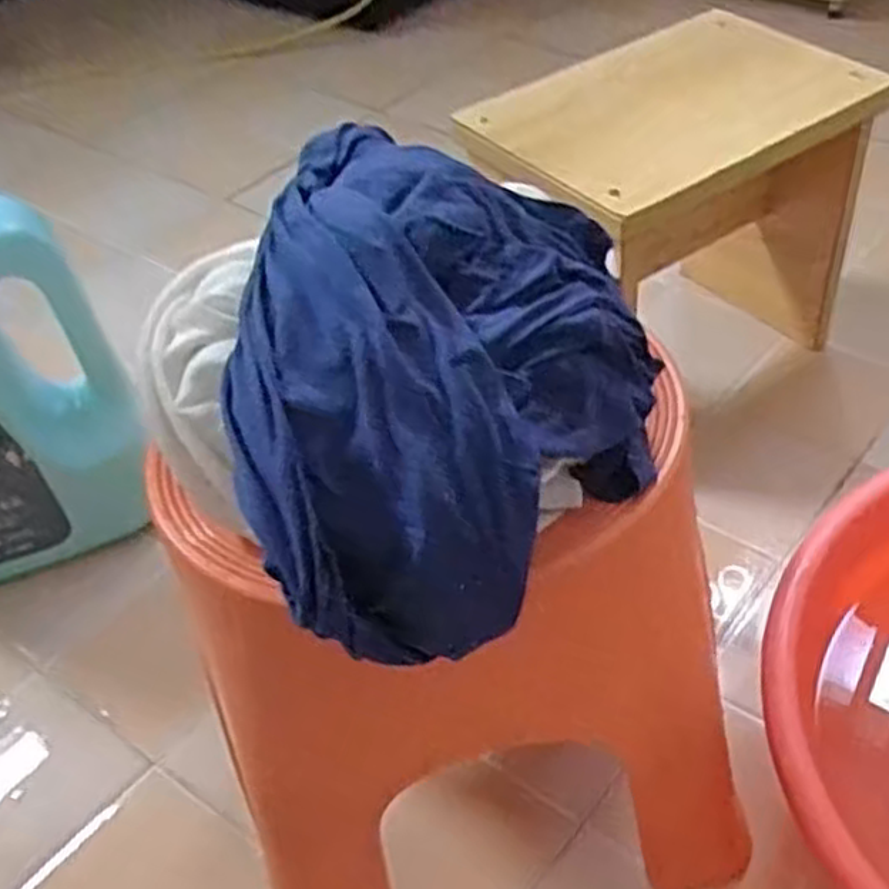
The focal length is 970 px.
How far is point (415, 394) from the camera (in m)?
0.350
